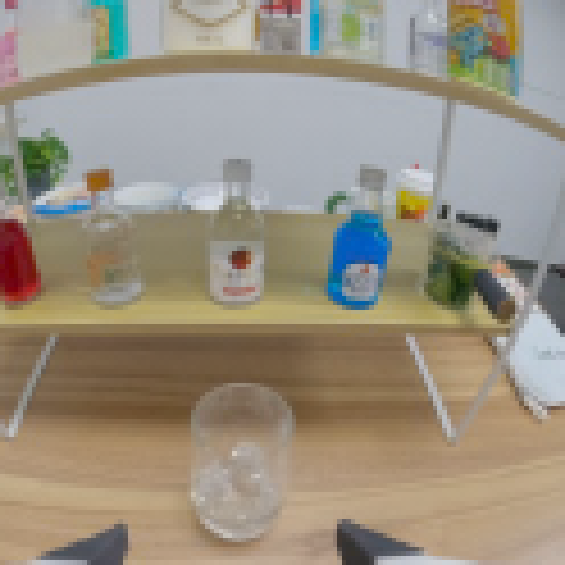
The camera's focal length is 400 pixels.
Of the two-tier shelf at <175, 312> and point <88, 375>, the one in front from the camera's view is the two-tier shelf at <175, 312>.
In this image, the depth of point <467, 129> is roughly 200.9 centimetres.
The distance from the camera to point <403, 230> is 42.4 centimetres.
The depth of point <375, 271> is 27.0 centimetres.
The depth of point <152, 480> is 31.2 centimetres.
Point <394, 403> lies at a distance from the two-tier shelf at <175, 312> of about 27.4 centimetres.
